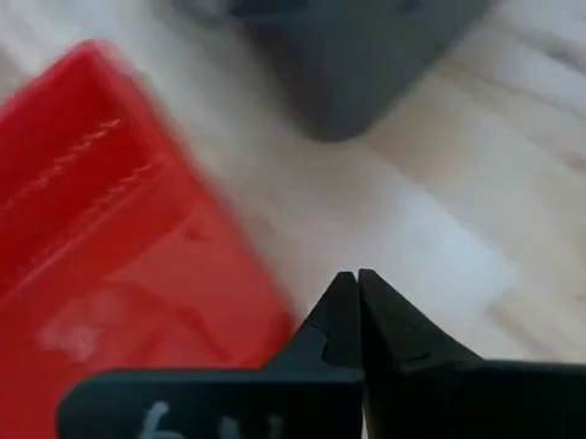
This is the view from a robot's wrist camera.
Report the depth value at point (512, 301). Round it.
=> 14 centimetres
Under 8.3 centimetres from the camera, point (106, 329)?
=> Nope
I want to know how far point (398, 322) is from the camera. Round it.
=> 7 centimetres
